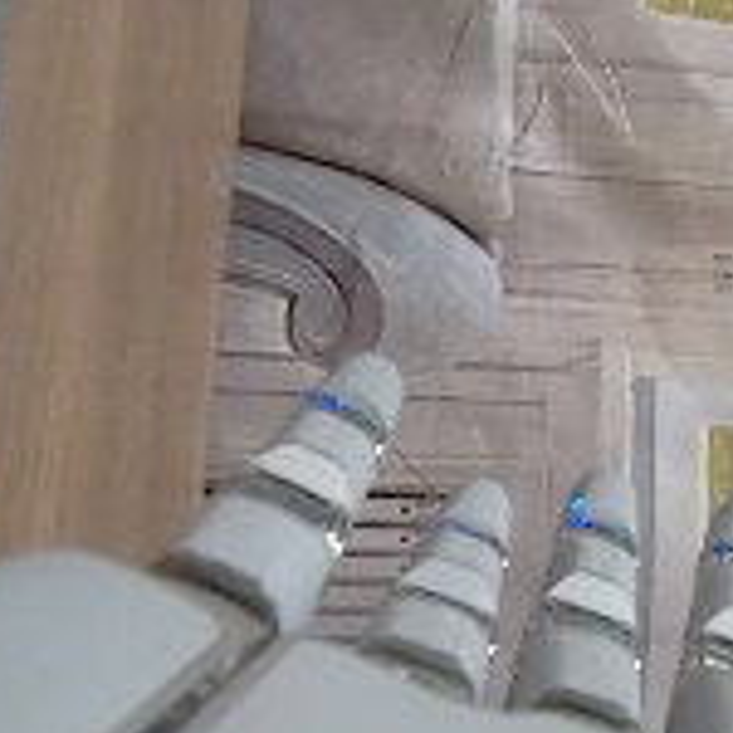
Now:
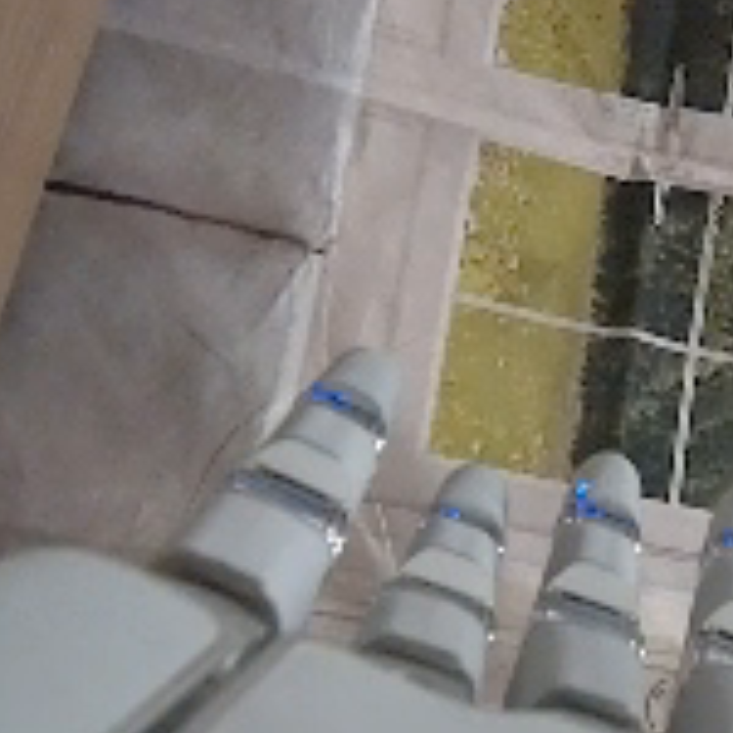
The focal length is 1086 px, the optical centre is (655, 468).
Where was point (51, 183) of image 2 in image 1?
out of view
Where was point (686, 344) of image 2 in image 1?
out of view
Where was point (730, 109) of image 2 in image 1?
out of view
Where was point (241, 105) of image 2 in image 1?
out of view
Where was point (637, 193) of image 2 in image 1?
out of view
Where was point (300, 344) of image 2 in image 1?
out of view
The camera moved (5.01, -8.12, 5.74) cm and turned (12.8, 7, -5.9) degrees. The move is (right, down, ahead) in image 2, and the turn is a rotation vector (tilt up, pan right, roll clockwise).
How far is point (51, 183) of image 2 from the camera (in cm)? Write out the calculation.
In image 1: out of view, so can't triangulate
Estimated depth ~ 48.9 cm
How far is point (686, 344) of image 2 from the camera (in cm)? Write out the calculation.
In image 1: out of view, so can't triangulate
Estimated depth ~ 55.7 cm
